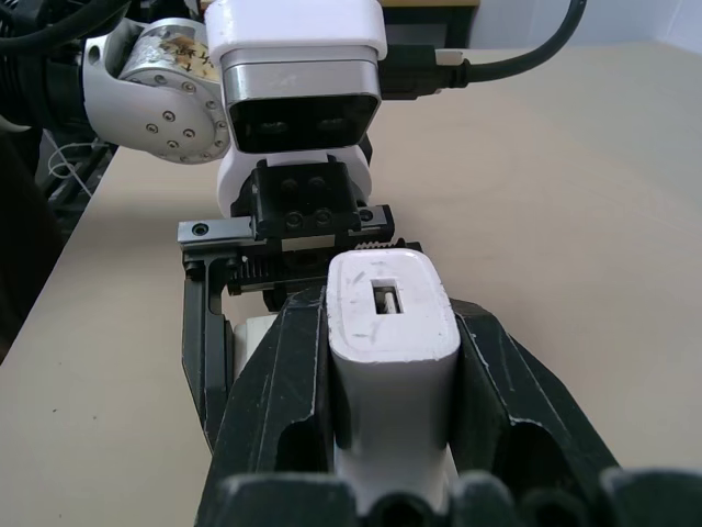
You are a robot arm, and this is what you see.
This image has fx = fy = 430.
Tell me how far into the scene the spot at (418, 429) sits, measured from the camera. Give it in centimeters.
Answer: 7.6 centimeters from the camera.
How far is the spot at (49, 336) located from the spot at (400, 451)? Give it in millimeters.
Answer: Around 193 millimeters.
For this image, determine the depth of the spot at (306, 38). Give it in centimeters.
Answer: 10.6 centimeters or so.
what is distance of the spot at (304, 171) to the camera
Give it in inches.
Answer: 6.2 inches, roughly.
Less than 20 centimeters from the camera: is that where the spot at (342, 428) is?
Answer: Yep.
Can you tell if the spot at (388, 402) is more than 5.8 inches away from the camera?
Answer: Nope.
